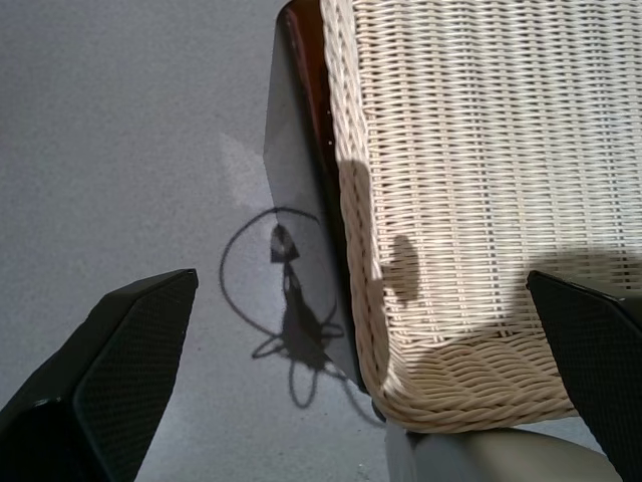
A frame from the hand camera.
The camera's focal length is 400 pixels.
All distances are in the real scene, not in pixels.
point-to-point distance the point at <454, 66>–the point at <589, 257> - 16 centimeters
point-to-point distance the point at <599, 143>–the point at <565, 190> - 4 centimeters
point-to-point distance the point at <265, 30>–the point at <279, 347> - 49 centimeters
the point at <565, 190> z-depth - 27 centimeters
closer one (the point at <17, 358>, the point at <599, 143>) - the point at <599, 143>
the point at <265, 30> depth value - 60 centimeters
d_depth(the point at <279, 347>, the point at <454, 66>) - 34 centimeters
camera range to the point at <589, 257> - 27 centimeters
